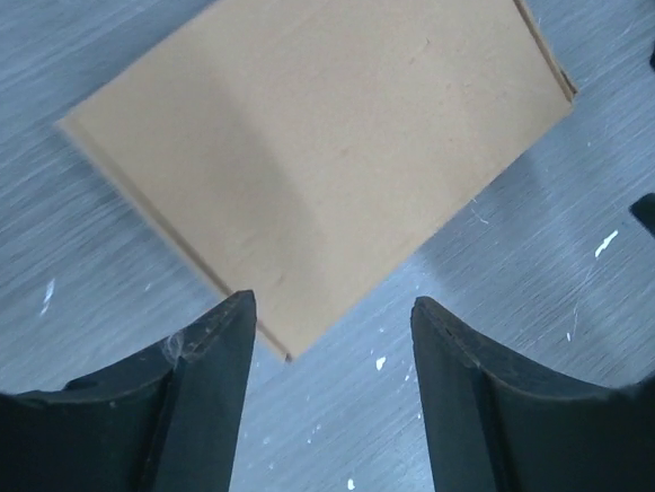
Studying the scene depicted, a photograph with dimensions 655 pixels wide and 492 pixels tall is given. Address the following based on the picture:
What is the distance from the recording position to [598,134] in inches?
14.74

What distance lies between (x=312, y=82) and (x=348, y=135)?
1.40 inches

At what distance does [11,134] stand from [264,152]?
15.9 centimetres

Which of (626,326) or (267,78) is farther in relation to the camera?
(626,326)

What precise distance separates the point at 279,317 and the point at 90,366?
0.469 ft

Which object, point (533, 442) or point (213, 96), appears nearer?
point (533, 442)

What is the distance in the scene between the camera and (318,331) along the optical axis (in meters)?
0.27

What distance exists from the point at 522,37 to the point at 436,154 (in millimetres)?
94

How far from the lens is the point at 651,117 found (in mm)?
386

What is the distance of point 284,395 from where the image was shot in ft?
1.11

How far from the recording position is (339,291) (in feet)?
0.89

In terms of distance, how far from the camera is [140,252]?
0.30 meters

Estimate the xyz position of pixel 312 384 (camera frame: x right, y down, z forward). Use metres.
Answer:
(-0.011, 0.107, 0.343)

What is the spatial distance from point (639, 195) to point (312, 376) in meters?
0.34

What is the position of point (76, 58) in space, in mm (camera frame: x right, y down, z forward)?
(-154, -115, 270)

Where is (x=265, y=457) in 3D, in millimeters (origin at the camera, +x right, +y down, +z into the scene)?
(-48, 164, 342)

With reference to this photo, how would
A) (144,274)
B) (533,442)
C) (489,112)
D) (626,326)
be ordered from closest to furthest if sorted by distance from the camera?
1. (533,442)
2. (489,112)
3. (144,274)
4. (626,326)

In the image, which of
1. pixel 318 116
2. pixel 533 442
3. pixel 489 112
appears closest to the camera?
pixel 533 442

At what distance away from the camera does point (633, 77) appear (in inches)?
14.75

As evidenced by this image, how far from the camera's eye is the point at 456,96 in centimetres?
27.1

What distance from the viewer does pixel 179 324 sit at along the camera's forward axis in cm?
31.1

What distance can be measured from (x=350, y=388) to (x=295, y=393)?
0.143 ft

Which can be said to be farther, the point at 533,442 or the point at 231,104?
the point at 231,104
